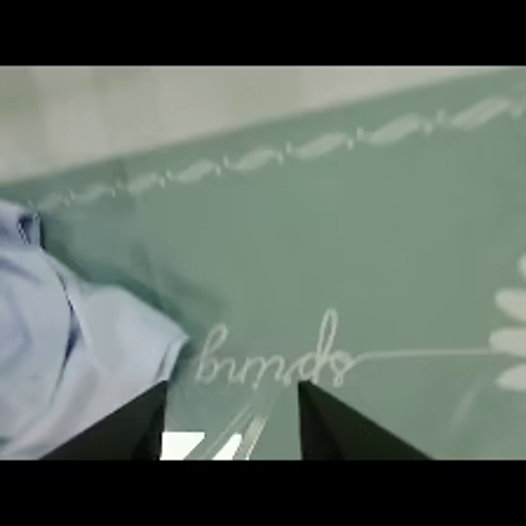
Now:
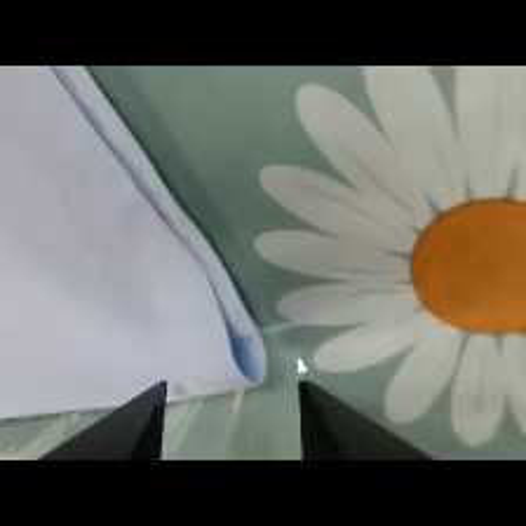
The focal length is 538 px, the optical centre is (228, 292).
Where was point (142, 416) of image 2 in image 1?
on the gripper
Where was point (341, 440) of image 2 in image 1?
on the gripper
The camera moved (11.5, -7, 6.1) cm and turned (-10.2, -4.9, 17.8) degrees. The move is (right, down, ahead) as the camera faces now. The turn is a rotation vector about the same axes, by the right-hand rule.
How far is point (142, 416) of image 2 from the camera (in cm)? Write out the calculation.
In image 1: it moves with the camera, so can't triangulate
Depth ≈ 15.8 cm
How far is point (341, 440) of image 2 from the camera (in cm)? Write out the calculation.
In image 1: it moves with the camera, so can't triangulate
Depth ≈ 14.8 cm
